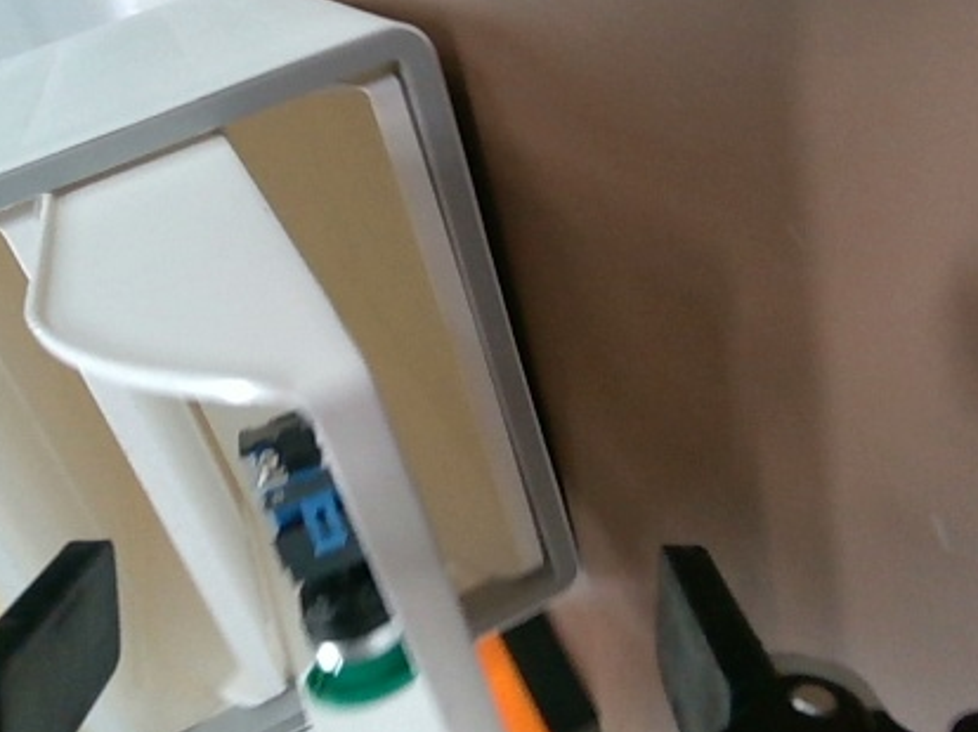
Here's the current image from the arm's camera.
**how far r the fingers from the button @ [350, 676]**
About 9.4 centimeters.

